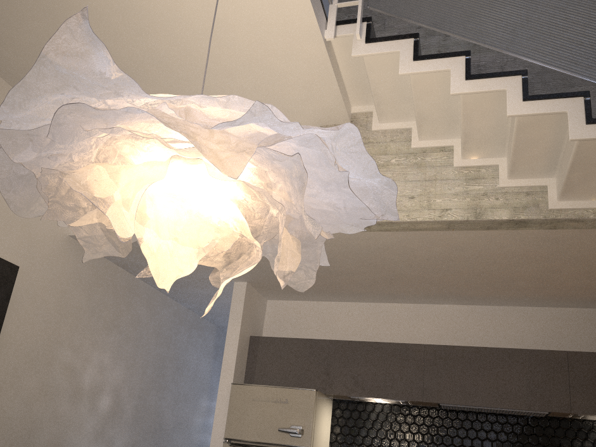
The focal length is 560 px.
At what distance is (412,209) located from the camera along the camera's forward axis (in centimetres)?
391

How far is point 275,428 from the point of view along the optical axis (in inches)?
192

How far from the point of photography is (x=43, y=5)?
3.51m

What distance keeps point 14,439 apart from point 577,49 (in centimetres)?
464

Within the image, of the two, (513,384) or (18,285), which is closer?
(18,285)

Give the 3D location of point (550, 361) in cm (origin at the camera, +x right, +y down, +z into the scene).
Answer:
(218, 120, 483)

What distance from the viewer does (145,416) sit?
5964mm

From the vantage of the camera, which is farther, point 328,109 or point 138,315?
point 138,315

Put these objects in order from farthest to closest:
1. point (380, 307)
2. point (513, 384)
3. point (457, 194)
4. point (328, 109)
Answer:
1. point (380, 307)
2. point (513, 384)
3. point (328, 109)
4. point (457, 194)

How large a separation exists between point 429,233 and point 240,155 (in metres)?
3.03

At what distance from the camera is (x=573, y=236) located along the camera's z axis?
3.85 meters

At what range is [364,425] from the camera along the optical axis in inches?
211

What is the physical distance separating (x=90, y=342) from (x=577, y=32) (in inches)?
178

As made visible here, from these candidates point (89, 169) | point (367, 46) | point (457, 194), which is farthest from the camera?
point (457, 194)

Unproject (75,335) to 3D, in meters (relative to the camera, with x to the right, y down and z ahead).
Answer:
(-1.99, 1.01, 4.94)

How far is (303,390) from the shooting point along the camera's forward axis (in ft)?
16.2

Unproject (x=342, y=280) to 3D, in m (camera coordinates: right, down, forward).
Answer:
(0.42, 0.54, 5.27)

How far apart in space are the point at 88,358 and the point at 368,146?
3.18 metres

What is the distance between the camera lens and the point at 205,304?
668cm

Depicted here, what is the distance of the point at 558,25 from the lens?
3.15m

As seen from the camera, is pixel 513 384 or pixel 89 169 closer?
pixel 89 169

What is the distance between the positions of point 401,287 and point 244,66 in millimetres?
2566

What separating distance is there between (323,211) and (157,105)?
0.55m
